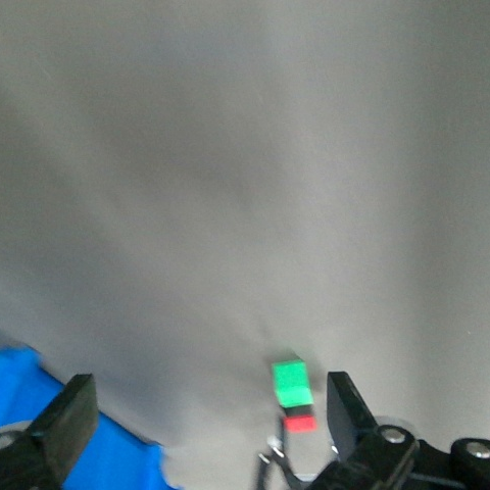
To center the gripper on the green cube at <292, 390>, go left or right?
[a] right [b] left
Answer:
[a]
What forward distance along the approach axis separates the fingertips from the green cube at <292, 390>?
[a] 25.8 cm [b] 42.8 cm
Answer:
[a]
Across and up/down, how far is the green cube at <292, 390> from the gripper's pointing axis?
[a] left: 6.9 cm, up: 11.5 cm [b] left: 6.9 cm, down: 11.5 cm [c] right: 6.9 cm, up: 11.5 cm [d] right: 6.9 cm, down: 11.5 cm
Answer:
[d]
